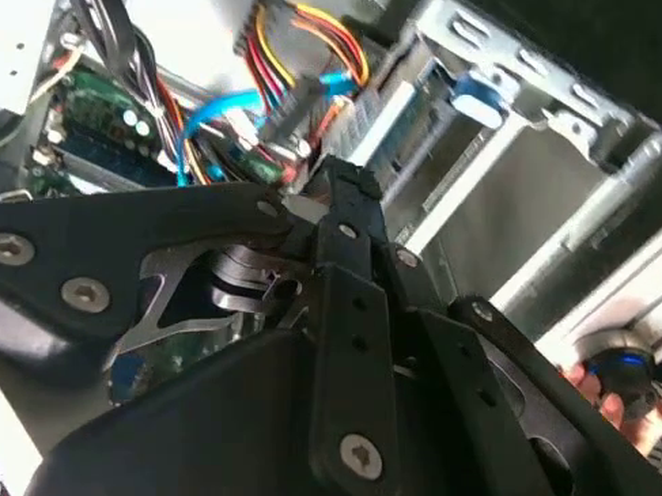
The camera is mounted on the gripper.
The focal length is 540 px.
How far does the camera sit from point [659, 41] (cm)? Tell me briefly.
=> Close to 15.8 cm.
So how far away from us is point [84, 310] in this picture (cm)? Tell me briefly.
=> Looks like 6.9 cm.
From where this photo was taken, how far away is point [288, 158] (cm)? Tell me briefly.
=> About 28.9 cm.
